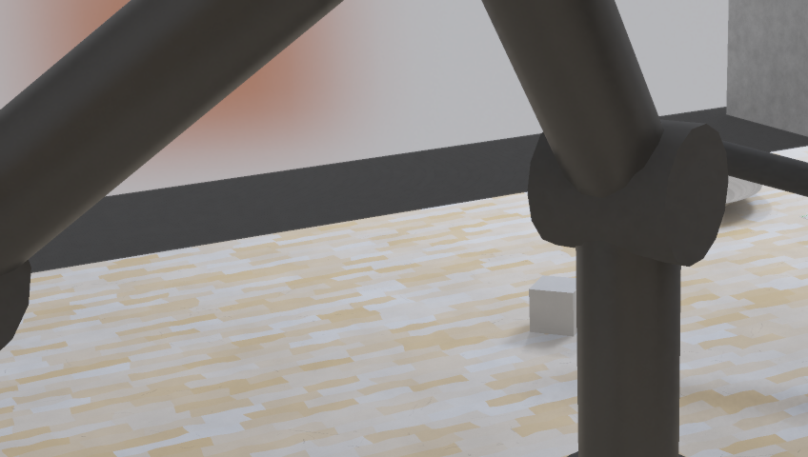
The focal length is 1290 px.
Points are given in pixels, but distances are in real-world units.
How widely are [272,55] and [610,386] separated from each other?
9.15 inches

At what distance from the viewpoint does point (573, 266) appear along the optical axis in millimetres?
1064

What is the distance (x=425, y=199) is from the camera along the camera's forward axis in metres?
4.915

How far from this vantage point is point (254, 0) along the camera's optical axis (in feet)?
1.454

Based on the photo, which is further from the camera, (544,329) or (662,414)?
(544,329)

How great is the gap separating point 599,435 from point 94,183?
10.63 inches

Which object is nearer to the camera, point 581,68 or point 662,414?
point 581,68

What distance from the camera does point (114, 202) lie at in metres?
5.106

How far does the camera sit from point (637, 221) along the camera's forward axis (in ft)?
1.816

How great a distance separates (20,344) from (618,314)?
53.0cm

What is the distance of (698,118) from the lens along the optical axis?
6.117 m

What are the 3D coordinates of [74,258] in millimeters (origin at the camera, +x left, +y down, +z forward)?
(1116, 102, 4384)

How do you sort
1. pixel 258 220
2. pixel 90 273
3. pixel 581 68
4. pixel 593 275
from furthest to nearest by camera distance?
pixel 258 220, pixel 90 273, pixel 593 275, pixel 581 68

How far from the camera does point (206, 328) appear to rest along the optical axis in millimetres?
961

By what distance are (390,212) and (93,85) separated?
4.307 m

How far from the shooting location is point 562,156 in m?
0.553

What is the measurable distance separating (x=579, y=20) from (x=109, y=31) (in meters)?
0.176

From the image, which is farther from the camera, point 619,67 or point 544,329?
point 544,329

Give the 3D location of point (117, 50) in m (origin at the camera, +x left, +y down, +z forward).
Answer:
(0.099, -0.062, 0.448)

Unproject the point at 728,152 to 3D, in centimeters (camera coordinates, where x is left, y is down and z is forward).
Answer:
(-21.6, -5.0, 86.1)

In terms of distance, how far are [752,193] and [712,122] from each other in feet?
16.370

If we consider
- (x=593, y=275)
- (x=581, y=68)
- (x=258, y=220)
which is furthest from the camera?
(x=258, y=220)

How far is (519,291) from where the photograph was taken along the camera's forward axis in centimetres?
100.8
